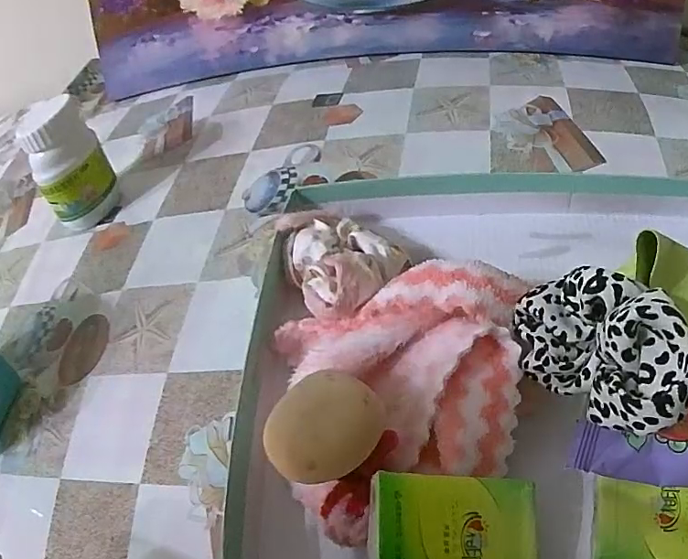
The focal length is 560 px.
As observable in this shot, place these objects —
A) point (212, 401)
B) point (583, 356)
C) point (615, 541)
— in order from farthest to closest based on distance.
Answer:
point (212, 401), point (583, 356), point (615, 541)

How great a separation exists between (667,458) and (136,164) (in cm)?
46.6

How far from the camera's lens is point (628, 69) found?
0.442m

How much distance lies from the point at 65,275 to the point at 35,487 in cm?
16.9

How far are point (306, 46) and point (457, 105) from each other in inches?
7.41

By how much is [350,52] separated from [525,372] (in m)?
0.398

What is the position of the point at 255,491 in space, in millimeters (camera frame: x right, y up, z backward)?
(-44, -94, -246)

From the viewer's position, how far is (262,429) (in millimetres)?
263

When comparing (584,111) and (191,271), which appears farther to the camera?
(584,111)

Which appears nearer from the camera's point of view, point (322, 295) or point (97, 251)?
point (322, 295)

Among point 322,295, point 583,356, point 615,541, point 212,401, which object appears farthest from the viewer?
point 212,401

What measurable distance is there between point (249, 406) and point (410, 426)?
0.080 metres

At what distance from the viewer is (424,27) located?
49.2cm

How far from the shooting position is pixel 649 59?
1.481 ft

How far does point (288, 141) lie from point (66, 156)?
175 mm

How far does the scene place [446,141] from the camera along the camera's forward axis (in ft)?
1.297

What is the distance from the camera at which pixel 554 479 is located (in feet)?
0.723

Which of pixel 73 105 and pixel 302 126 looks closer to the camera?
pixel 73 105

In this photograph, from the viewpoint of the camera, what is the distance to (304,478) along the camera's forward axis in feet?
0.675

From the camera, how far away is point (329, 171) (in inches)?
15.70

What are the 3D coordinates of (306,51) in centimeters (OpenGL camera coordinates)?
(-4.9, 22.5, -52.7)

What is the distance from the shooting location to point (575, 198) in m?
0.318

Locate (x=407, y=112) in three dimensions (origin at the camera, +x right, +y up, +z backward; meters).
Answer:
(0.043, 0.133, -0.431)
